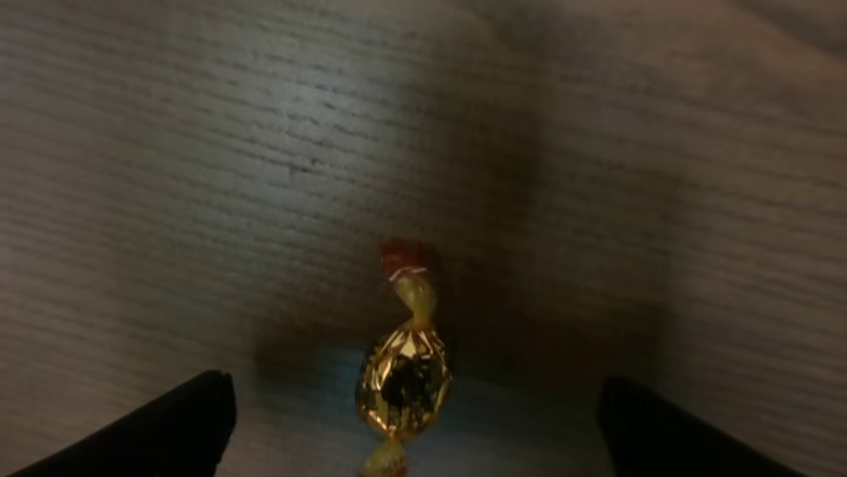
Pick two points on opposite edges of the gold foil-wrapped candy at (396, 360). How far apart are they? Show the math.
True span ≈ 1.8 cm
Edge pixels: (368, 355), (448, 370)
Span in pixels = √((448 - 368)² + (370 - 355)²) = 81 px
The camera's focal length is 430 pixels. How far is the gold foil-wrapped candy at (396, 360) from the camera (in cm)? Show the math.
Depth = focal length · true span / span in pixels = 430 · 1.8 / 81 = 9.6 cm
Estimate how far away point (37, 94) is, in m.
0.094
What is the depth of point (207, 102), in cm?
9.3
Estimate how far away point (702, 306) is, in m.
0.098
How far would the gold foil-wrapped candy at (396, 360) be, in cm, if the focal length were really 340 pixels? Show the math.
Depth = focal length · true span / span in pixels = 340 · 1.8 / 81 = 7.6 cm
